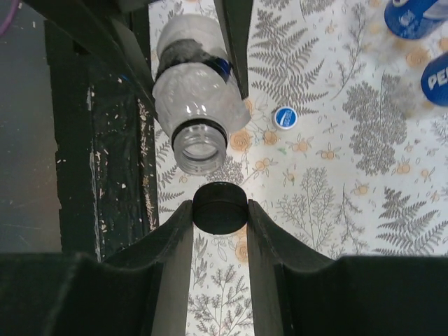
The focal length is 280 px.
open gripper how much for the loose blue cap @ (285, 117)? A grasp on the loose blue cap @ (285, 117) requires a jaw opening of about 2.9 cm.
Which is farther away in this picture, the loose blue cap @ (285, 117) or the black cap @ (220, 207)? Of the loose blue cap @ (285, 117) and the black cap @ (220, 207), the one sitting further away is the loose blue cap.
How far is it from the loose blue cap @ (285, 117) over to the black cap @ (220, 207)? The distance separating the loose blue cap @ (285, 117) and the black cap @ (220, 207) is roughly 23.8 cm.
